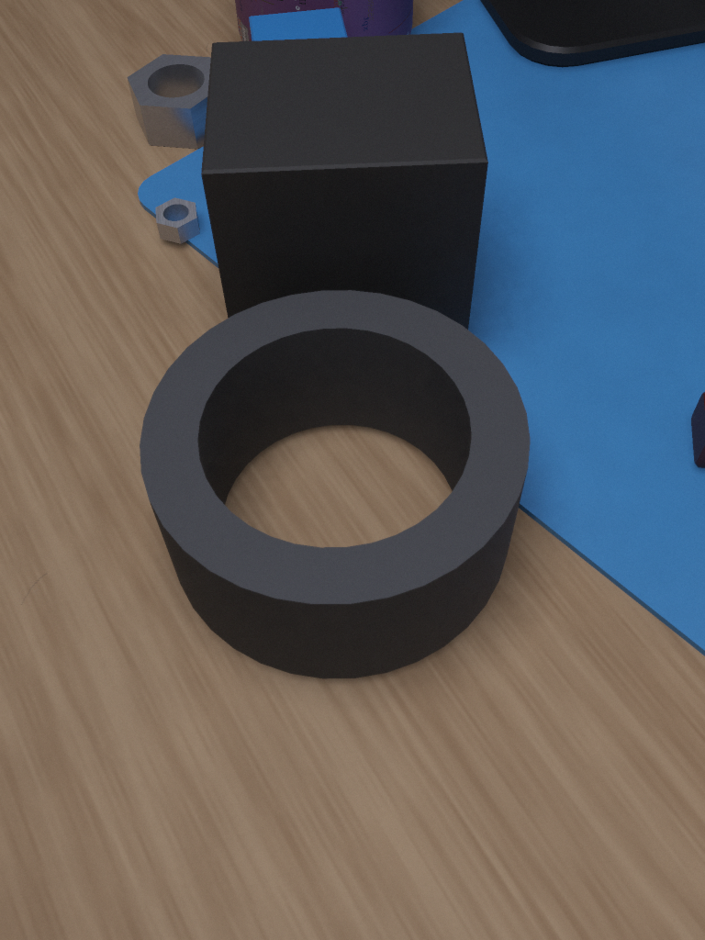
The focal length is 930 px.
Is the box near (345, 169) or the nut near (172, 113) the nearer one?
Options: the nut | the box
the box
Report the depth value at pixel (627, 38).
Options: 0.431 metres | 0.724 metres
0.431 metres
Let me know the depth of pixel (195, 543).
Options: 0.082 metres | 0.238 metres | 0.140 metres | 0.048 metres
0.238 metres
